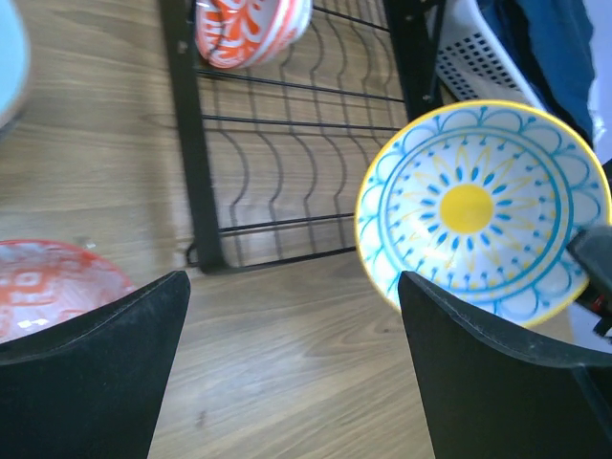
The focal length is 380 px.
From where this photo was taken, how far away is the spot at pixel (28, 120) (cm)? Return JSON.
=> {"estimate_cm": 24.2}
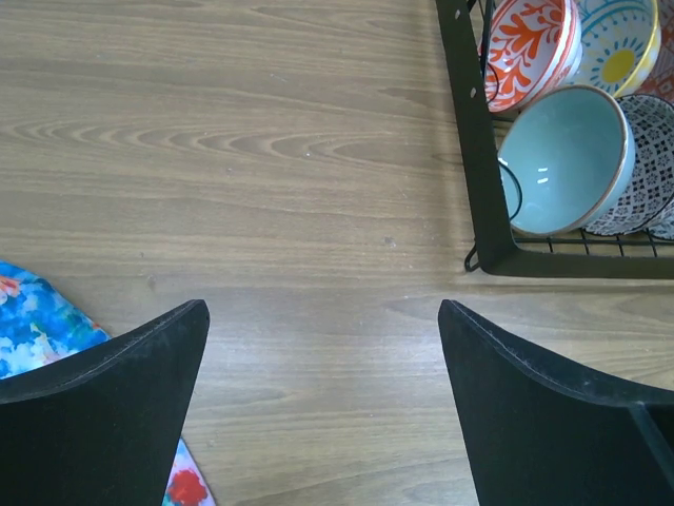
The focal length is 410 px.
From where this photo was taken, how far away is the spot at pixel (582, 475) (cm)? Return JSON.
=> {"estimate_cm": 6.4}
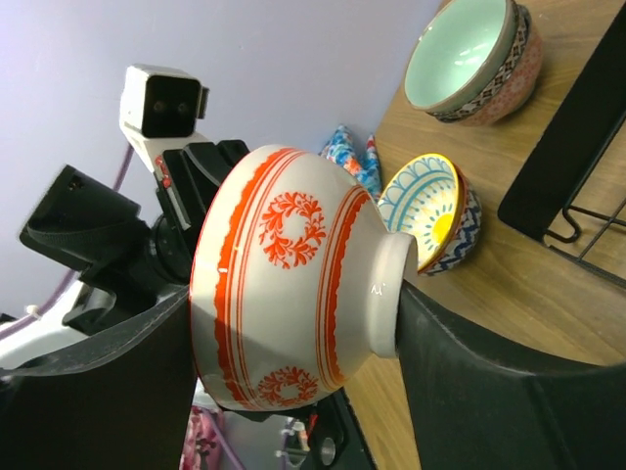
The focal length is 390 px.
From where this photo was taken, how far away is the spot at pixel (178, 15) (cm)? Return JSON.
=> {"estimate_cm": 56.6}
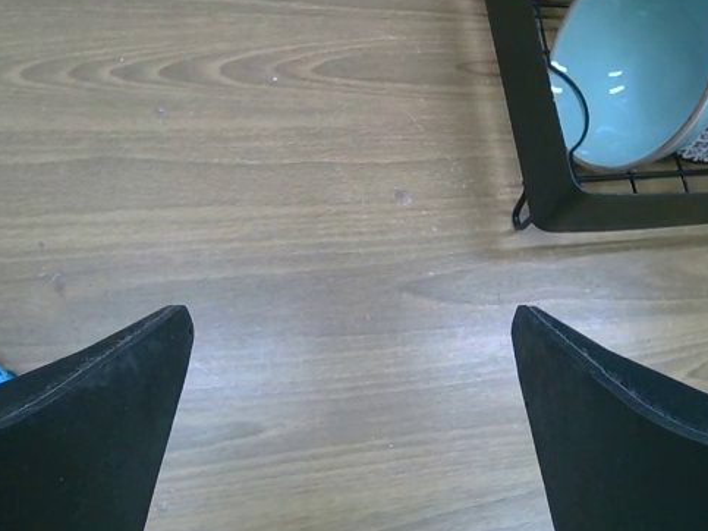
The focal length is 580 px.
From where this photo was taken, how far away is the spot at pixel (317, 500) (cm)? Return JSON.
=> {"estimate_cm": 28.8}
